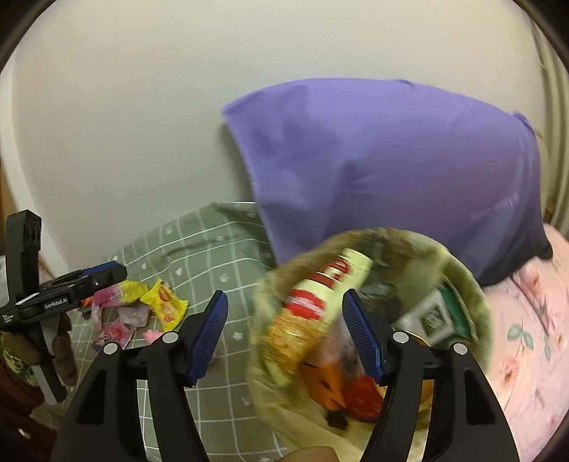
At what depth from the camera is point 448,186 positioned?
30.9 centimetres

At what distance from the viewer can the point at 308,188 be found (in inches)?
11.75

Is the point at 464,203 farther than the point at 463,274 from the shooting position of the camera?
Yes

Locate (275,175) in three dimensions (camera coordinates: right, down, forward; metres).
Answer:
(-0.012, -0.095, 0.317)

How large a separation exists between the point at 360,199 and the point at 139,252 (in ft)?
1.47

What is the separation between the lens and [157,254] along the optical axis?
39.3 cm

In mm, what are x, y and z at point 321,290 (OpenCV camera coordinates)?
(33, 45, 188)

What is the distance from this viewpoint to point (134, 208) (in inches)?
14.97

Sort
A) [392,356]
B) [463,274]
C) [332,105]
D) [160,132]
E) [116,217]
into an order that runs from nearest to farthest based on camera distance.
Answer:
[392,356]
[463,274]
[332,105]
[160,132]
[116,217]

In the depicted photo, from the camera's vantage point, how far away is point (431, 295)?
6.92 inches

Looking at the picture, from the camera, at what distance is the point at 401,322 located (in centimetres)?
19.5

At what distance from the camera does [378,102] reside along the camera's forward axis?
277mm

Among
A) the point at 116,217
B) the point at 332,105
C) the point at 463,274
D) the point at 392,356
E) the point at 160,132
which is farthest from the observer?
the point at 116,217

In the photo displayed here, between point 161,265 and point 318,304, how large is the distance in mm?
354

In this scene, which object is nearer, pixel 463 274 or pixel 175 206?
pixel 463 274

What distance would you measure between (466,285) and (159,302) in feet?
1.51

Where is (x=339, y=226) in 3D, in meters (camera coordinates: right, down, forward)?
(0.079, -0.019, 0.307)

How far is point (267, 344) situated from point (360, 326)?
10.7cm

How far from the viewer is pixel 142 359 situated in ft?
0.20

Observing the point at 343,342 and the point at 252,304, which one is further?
the point at 252,304

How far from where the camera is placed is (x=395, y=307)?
0.708ft

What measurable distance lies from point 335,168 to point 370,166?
0.05 m

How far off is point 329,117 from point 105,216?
0.49 m
